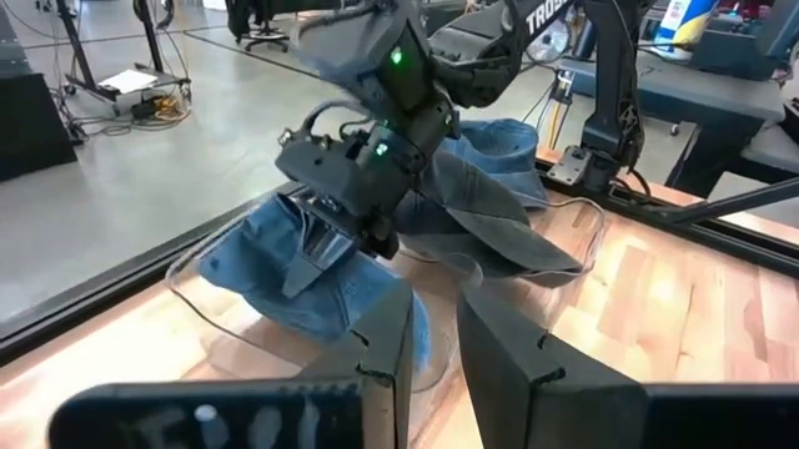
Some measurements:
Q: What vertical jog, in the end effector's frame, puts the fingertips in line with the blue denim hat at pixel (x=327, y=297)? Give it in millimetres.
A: down by 111 millimetres
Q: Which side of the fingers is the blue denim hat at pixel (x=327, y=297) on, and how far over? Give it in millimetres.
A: left by 72 millimetres
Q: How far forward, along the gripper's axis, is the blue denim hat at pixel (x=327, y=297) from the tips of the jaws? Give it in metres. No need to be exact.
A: 0.19 metres
